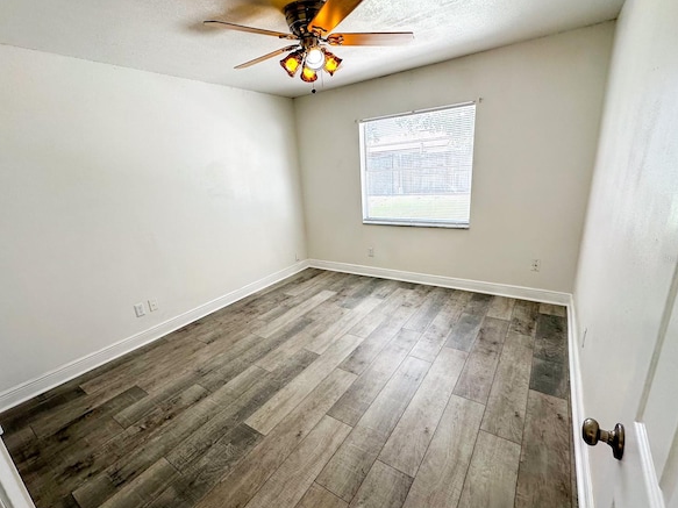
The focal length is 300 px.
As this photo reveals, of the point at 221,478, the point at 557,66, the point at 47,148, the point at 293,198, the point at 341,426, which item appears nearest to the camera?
the point at 221,478

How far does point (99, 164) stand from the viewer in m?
2.36

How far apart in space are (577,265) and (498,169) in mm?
1122

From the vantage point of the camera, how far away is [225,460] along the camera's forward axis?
5.12 ft

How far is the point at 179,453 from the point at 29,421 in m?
1.17

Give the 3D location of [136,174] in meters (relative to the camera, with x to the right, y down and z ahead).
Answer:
(-1.73, -0.67, 2.59)

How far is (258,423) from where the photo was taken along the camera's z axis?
5.86 feet

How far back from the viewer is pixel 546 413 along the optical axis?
1748 millimetres

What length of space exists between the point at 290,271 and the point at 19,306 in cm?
269

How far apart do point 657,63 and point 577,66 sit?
6.03 ft

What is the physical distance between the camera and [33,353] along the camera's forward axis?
2140 mm

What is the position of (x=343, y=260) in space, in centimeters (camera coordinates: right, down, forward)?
(6, 10, 429)

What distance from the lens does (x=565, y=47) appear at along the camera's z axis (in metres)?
2.50

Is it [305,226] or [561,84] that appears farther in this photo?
[305,226]

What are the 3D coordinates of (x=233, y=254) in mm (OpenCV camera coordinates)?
(-1218, 2, 3479)

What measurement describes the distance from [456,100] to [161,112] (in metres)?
2.75

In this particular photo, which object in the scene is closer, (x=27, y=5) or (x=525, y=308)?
(x=27, y=5)

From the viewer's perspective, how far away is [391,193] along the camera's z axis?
3.72m

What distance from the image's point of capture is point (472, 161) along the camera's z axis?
10.1 ft

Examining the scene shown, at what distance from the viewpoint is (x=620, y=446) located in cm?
59

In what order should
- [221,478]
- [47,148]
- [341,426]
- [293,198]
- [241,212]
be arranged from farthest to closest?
[293,198]
[241,212]
[47,148]
[341,426]
[221,478]

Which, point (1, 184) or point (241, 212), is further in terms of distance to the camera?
point (241, 212)

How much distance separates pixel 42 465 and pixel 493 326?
3.18m
